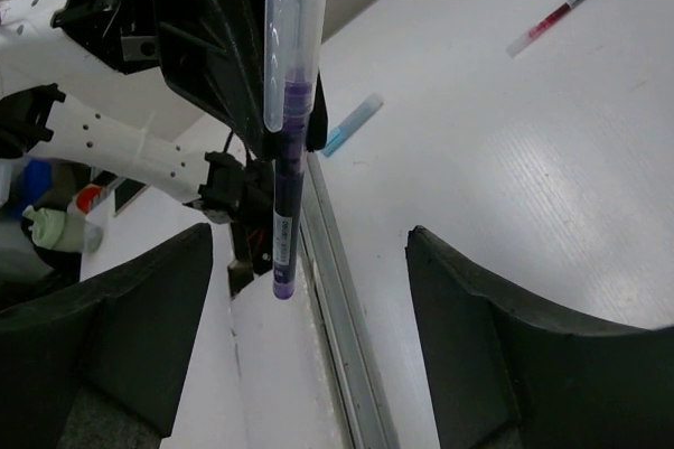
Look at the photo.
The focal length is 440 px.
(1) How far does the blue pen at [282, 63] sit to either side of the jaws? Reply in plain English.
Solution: Approximately 0.006 m left.
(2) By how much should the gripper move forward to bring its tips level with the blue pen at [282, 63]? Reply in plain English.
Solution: It's 0.020 m.
